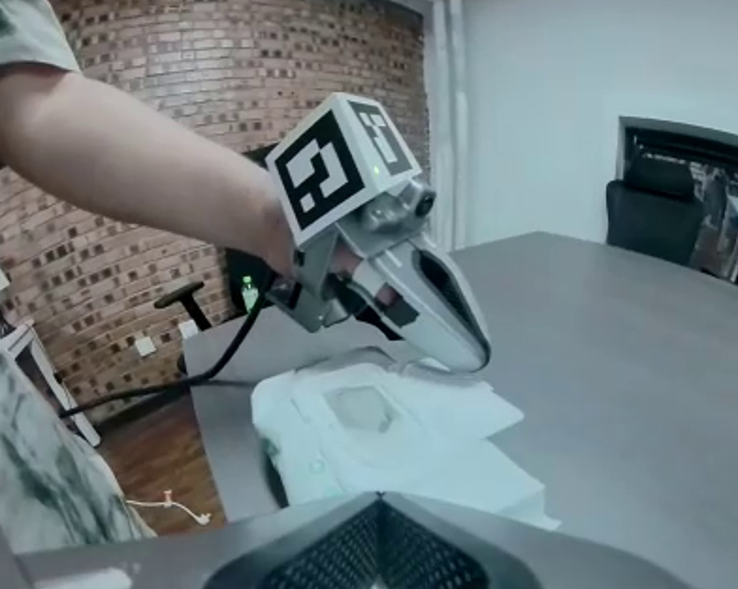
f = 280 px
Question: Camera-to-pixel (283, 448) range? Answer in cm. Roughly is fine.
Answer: 12

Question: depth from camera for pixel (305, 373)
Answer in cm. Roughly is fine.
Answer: 19

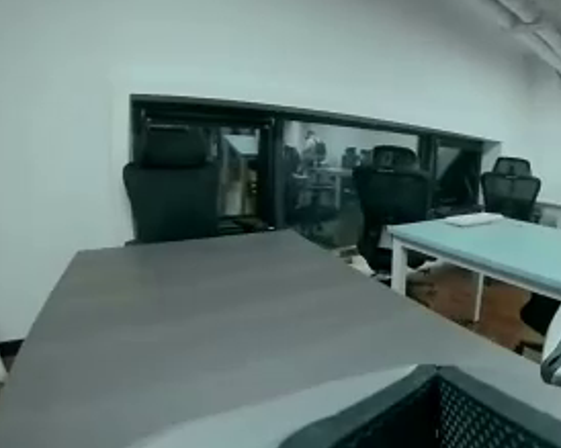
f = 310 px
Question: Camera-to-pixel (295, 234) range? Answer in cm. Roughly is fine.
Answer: 126

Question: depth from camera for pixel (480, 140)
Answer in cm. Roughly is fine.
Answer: 276

